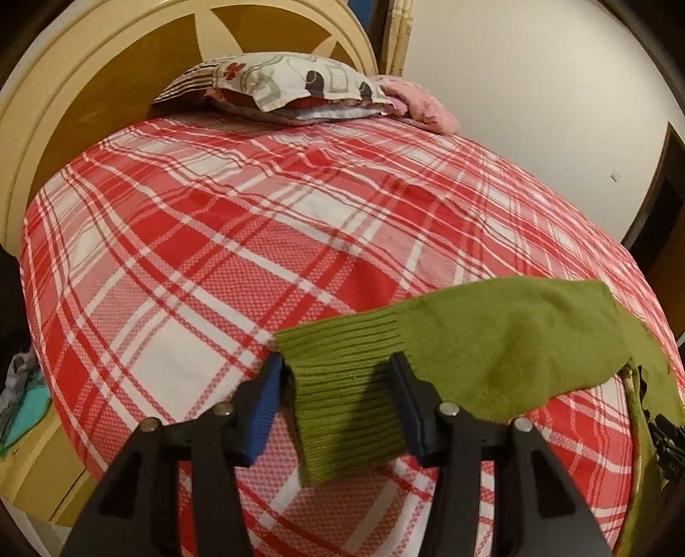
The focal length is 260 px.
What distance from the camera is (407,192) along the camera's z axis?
250mm

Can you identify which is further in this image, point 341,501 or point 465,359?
point 465,359

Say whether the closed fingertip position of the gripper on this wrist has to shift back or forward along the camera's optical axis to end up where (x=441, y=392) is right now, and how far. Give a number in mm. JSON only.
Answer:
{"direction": "back", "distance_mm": 25}

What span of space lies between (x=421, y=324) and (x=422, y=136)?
2.081 feet

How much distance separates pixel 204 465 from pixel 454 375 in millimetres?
112

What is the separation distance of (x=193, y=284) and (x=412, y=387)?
12.1 cm

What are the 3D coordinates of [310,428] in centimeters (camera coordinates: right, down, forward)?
(-1.0, 5.5, 9.3)

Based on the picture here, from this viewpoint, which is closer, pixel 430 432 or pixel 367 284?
pixel 430 432

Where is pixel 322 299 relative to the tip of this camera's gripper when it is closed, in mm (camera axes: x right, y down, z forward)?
(-7, -30, 7)

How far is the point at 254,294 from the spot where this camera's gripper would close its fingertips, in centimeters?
5.4

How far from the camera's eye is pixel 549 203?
53.6 centimetres

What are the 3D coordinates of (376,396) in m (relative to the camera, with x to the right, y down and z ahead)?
(0.017, 0.044, 0.103)

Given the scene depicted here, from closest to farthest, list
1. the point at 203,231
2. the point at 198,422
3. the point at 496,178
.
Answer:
the point at 198,422
the point at 203,231
the point at 496,178

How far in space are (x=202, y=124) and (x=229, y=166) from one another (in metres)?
0.250

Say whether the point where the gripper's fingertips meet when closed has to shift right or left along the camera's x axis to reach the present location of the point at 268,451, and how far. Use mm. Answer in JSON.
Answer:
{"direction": "left", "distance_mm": 27}

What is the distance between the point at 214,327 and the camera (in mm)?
118

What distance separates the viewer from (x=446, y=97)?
1.372m

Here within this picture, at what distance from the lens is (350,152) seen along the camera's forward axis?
0.335 meters

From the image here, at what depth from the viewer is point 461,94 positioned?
1.312 m

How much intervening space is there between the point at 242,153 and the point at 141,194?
0.426 ft

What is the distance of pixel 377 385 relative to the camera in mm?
106

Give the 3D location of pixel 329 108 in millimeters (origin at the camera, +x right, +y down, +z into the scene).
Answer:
(-13, -389, 458)

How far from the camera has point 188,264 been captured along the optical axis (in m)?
0.137

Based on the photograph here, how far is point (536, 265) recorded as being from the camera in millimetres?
226

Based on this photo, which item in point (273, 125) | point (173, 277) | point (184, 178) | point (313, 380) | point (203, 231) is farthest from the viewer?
point (273, 125)

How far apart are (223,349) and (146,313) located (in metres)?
0.052
